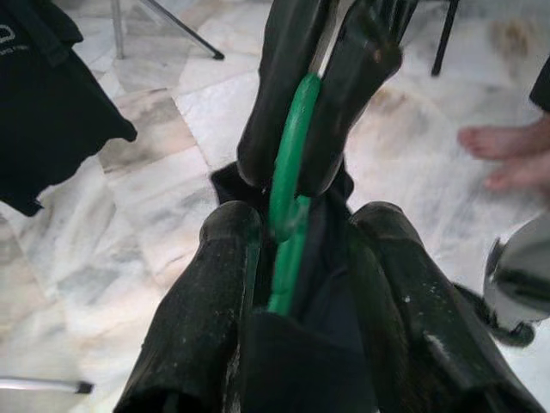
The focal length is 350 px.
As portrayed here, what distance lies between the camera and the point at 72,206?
102.0cm

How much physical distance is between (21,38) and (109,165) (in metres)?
0.471

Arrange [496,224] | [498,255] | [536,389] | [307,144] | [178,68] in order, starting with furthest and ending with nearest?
[178,68] > [496,224] > [536,389] > [498,255] > [307,144]

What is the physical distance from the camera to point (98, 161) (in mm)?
1066

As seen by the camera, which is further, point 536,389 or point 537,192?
point 537,192

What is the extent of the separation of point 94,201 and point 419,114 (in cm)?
95.0

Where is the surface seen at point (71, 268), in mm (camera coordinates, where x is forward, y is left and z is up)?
(942, 559, -163)

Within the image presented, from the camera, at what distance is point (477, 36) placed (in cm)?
98.1

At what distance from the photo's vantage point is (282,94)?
0.094 m

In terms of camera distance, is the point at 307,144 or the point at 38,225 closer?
the point at 307,144

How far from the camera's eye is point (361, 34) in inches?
3.26

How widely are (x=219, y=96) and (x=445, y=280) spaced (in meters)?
1.082

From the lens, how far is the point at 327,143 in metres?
0.090

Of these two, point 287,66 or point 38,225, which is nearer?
point 287,66

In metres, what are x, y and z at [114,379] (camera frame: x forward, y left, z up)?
(0.800, 0.375, -0.399)

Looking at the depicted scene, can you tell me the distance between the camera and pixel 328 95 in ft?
0.287

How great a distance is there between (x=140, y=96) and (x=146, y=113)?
8.0cm

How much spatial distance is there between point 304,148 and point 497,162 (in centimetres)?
92.0

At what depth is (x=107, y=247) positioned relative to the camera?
942 millimetres

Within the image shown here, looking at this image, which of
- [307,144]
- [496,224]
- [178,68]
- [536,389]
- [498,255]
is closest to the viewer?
[307,144]

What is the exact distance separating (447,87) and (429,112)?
0.097 meters

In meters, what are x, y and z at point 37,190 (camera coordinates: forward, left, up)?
(0.924, 0.642, 0.049)

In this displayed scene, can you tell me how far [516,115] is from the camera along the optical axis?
2.883 ft
